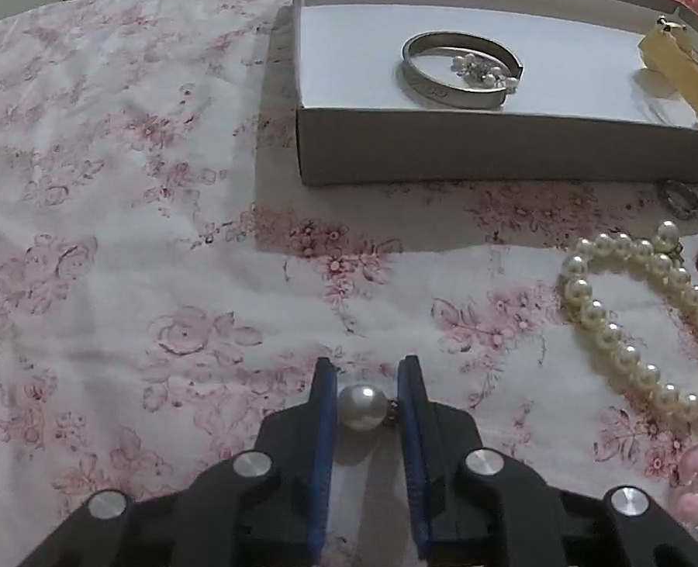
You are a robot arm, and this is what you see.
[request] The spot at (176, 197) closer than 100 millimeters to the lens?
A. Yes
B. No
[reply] B
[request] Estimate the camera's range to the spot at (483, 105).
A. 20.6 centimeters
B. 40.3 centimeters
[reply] A
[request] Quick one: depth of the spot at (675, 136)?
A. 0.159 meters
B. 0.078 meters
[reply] A
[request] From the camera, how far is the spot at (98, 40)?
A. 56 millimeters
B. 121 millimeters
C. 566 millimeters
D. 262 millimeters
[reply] D
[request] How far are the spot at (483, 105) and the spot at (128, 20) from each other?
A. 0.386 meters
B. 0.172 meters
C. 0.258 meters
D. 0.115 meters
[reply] C
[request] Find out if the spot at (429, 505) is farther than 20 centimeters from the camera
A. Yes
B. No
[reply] B
